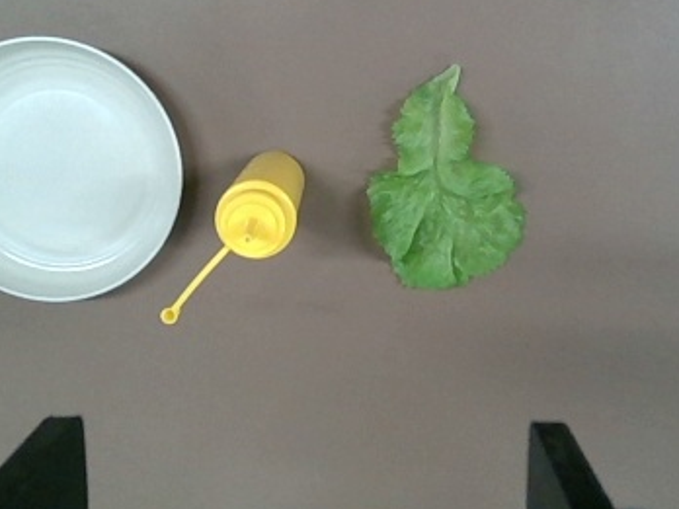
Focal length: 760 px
Operator: What direction, left or right, puts the gripper in line with the yellow squeeze bottle?
Robot: left
Operator: What direction, left or right, puts the gripper in line with the leaf?
Robot: right
Operator: Along the tool's pointing axis, how far past the tip is the yellow squeeze bottle? Report lengths in cm. Digits only.
Robot: 27.4
Operator: depth of the leaf
Report lengths in cm. Digits only.
Robot: 57.6
